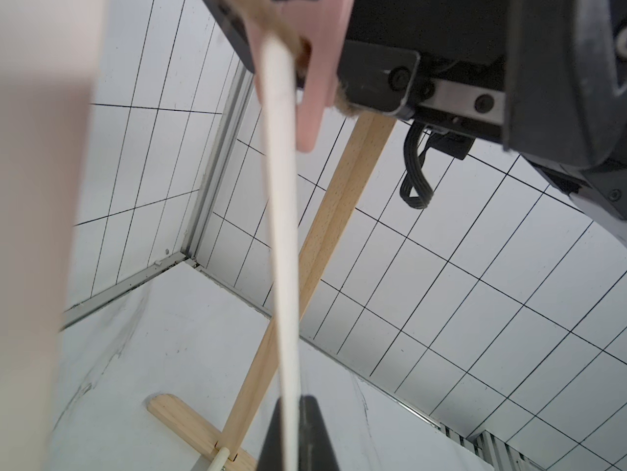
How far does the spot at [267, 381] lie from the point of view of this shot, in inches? In camera coordinates, the spot at [267, 381] has a depth of 13.7 inches.
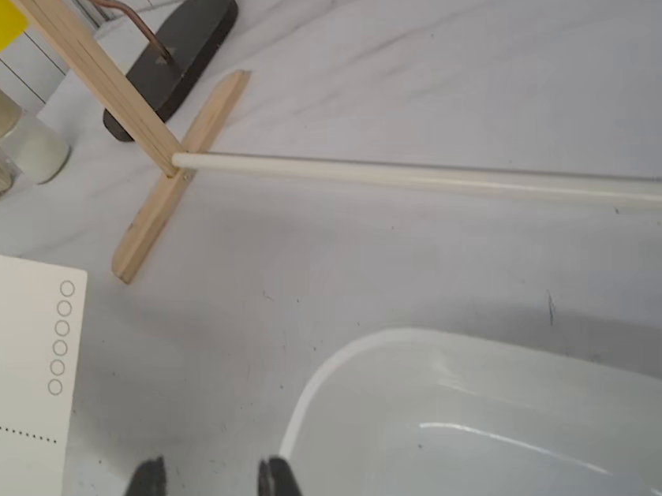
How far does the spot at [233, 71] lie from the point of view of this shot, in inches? In camera coordinates, the spot at [233, 71] has a depth of 21.2 inches.
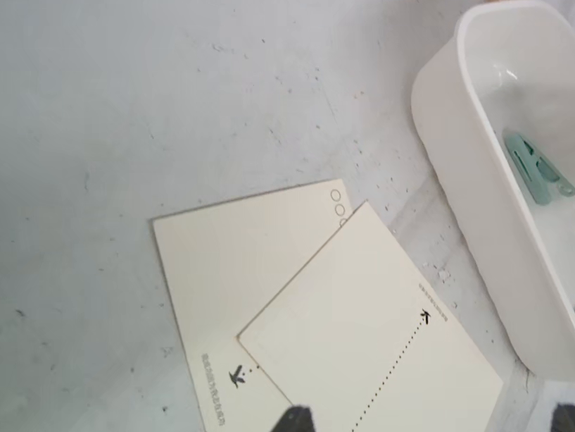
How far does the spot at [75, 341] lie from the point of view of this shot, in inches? In camera coordinates, the spot at [75, 341] has a depth of 8.0 inches.
